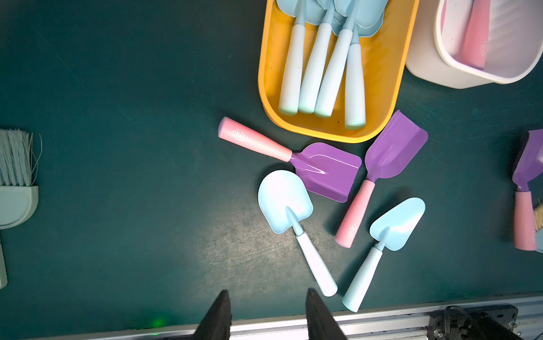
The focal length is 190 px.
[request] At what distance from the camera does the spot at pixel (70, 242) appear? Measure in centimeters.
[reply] 26.0cm
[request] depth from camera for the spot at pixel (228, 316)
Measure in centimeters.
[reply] 7.9cm
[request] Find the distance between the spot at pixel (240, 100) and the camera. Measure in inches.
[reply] 10.3in
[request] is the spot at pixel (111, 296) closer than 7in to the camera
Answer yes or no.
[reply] no
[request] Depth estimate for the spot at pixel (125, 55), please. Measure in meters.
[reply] 0.235m
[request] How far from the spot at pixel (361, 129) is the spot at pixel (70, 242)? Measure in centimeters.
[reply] 41.8cm
